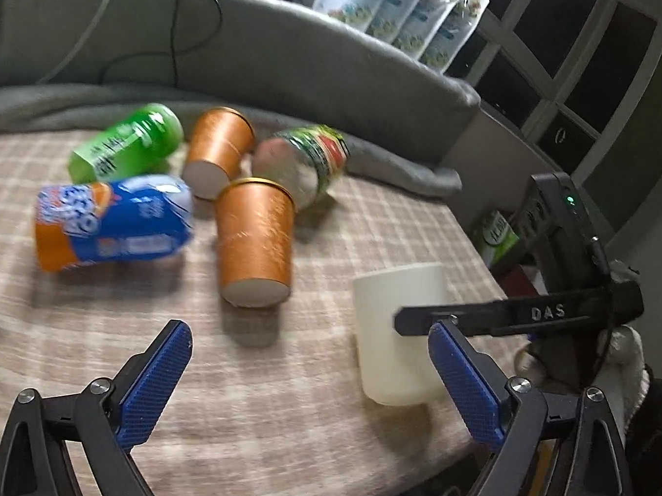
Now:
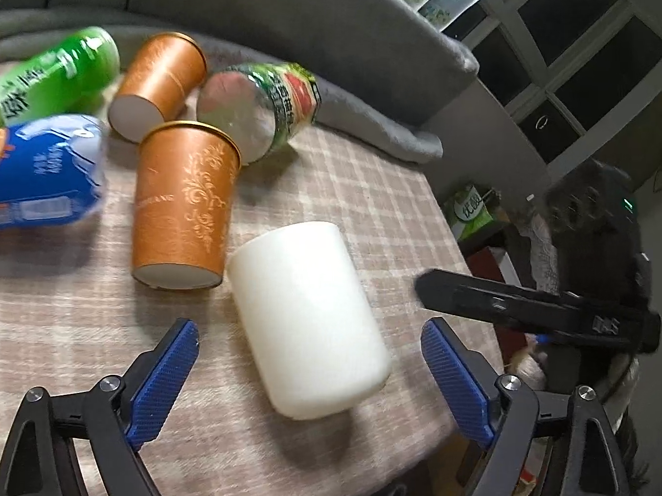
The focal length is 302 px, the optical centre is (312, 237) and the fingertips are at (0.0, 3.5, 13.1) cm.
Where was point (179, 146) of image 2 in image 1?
[251, 197]
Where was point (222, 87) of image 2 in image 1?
[271, 151]
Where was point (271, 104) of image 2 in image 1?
[312, 162]
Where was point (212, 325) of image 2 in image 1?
[282, 332]
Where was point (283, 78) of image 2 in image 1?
[317, 139]
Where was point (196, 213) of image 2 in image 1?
[270, 244]
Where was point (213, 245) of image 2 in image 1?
[285, 266]
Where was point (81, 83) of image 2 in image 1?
[155, 150]
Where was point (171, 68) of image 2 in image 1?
[228, 137]
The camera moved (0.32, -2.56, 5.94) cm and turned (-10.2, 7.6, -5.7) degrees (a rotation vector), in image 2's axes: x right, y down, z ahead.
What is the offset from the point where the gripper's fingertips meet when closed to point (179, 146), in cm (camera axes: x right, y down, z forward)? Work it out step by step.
Match in image 1: (251, 197)
Lens distortion: too large to triangulate
Depth by eye ≈ 15.9 cm
Right of the camera ≈ -7.7 cm
Down from the camera ≈ -5.3 cm
From the fingertips = (right, down, depth) - fingertips = (-7.7, -5.3, 15.9) - (0.0, 3.5, 13.1) = (-7.7, -8.8, 2.8) cm
Between the fingers? no
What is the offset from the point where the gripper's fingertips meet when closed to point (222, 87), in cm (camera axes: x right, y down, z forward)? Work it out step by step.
Match in image 1: (271, 151)
Lens distortion: too large to triangulate
Depth by eye ≈ 21.1 cm
Right of the camera ≈ -7.1 cm
Down from the camera ≈ -11.9 cm
From the fingertips = (right, down, depth) - fingertips = (-7.1, -11.9, 21.1) - (0.0, 3.5, 13.1) = (-7.1, -15.4, 8.0) cm
Between the fingers? no
